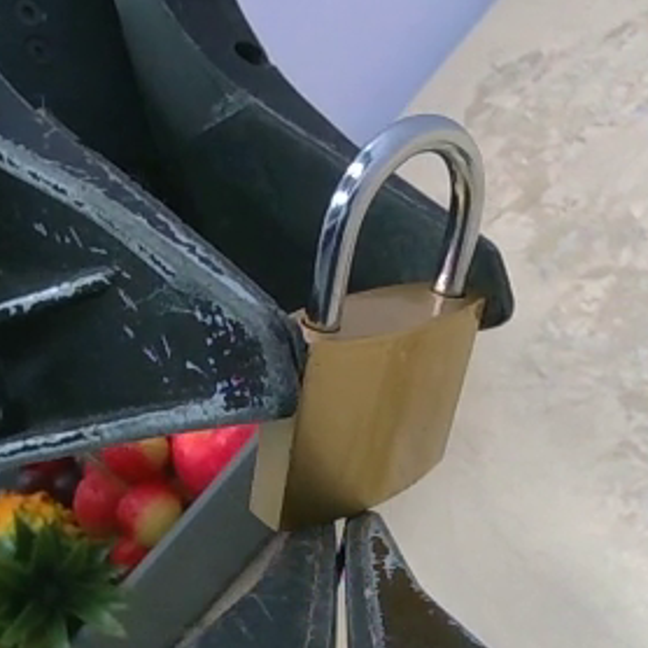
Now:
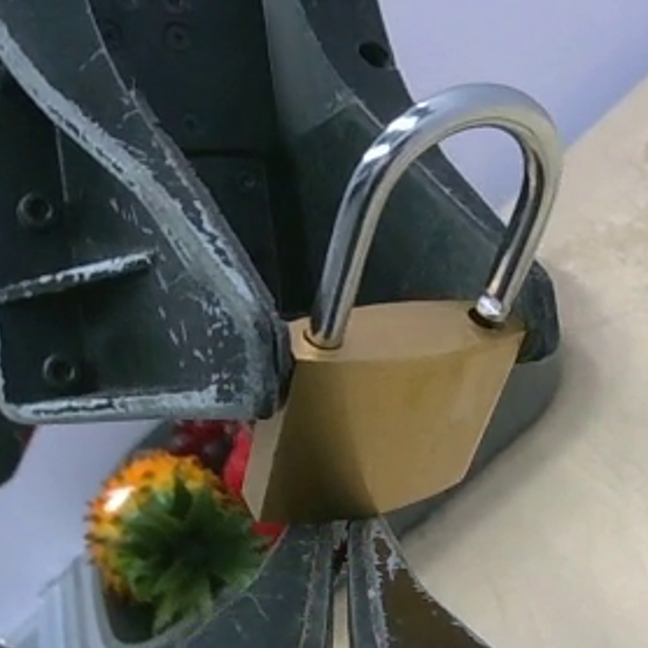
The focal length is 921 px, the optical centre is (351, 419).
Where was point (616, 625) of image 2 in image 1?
[485, 602]
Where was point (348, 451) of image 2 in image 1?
moved
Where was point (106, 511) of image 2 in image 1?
out of view
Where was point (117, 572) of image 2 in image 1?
out of view
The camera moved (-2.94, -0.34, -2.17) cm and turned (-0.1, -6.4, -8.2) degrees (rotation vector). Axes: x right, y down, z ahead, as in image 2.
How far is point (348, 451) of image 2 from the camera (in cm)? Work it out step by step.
Match in image 1: it moved, so can't triangulate
Depth by eye ≈ 12.3 cm
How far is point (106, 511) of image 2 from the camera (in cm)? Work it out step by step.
Match in image 1: out of view, so can't triangulate
Depth by eye ≈ 58.1 cm
